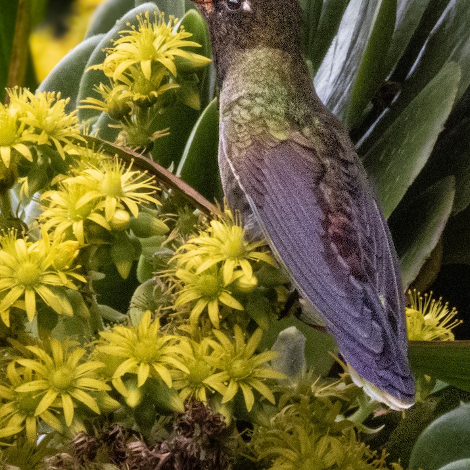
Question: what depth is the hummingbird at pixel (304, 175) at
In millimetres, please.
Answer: Around 269 millimetres.

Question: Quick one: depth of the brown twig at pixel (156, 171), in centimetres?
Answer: 27.5 centimetres from the camera.

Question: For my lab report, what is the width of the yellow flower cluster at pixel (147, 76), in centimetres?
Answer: About 2.3 centimetres, judging by the image.

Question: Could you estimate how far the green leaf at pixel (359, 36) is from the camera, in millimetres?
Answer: It's 305 millimetres away.

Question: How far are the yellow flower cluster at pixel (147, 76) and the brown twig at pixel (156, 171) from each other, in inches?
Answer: Around 0.9 inches.

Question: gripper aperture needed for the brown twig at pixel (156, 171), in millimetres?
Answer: Close to 2 millimetres.

